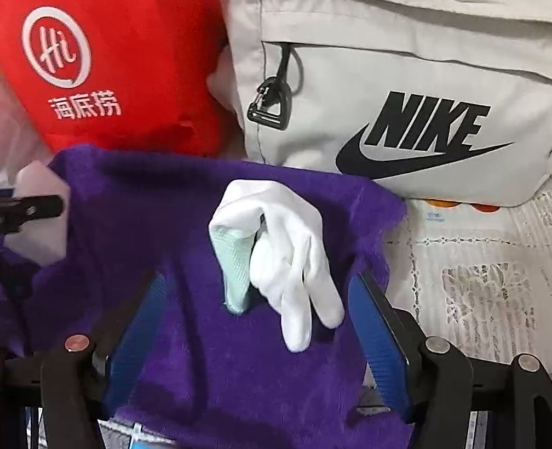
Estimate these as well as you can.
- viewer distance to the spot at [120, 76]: 0.237 m
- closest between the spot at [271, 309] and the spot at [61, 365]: the spot at [61, 365]
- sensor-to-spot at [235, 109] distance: 0.288 m
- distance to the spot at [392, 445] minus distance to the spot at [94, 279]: -0.100 m
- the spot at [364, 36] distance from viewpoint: 0.200 m
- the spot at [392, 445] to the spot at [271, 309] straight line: 0.125 m
